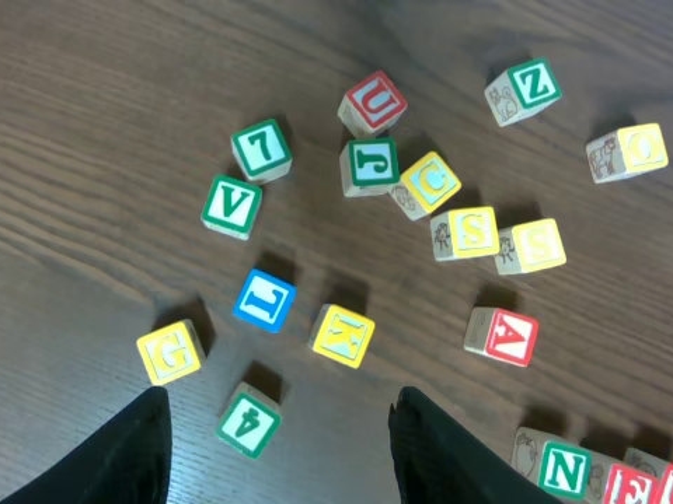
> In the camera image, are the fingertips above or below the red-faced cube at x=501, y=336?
In the camera image, the fingertips are below the red-faced cube at x=501, y=336.
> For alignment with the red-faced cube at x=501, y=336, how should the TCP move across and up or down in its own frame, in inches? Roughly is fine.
Go 5 in to the right and 4 in down.
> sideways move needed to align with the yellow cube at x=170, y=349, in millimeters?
I'd say 63 mm to the left.
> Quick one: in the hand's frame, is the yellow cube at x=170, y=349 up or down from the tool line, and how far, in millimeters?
The TCP, moving up or down in the end effector's frame to center on the yellow cube at x=170, y=349, needs to go 96 mm down.
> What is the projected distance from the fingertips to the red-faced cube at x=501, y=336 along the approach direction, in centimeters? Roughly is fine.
Around 16 cm to go.
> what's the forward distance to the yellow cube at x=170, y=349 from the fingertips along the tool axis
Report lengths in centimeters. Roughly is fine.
Something like 14 cm.
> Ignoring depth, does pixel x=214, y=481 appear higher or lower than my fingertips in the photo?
Pixel x=214, y=481 is lower in the photo.
